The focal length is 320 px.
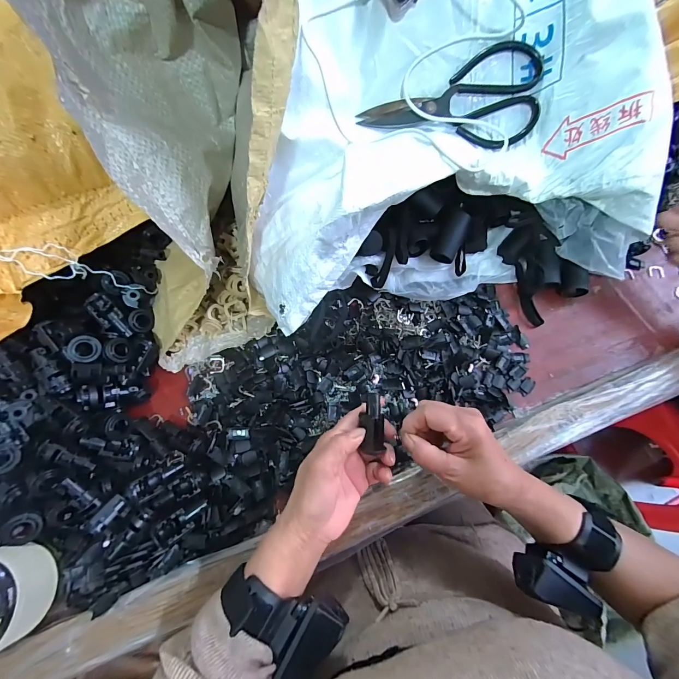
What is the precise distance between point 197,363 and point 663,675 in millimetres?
493

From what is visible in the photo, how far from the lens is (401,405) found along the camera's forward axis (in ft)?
1.232

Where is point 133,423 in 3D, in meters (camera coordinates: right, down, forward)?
(-0.220, 0.090, 0.343)

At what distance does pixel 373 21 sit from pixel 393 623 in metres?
0.589

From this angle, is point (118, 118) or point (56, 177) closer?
point (118, 118)

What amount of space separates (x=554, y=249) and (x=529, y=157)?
11.9 centimetres

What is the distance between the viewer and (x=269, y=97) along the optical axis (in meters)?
0.225

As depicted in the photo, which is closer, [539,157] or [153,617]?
[153,617]

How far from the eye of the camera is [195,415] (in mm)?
370

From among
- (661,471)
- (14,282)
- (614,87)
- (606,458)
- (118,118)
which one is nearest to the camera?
(118,118)

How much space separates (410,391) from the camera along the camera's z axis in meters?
0.371

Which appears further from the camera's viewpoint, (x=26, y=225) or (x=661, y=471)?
(x=661, y=471)

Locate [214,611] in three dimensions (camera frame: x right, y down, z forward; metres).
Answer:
(-0.092, 0.200, 0.236)

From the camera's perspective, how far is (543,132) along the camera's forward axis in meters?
0.371

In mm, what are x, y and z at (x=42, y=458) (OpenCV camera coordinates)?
(-286, 115, 309)

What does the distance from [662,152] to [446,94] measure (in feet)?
0.791

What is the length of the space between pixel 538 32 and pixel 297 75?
26.8 centimetres

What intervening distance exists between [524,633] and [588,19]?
54.7 centimetres

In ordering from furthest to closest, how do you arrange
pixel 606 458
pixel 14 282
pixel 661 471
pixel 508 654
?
pixel 606 458 > pixel 661 471 > pixel 14 282 > pixel 508 654

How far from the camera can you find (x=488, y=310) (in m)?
0.422

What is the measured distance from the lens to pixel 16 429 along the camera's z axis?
1.041 ft

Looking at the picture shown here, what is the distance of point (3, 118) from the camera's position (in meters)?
0.272

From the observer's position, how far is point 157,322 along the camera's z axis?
37.6 cm
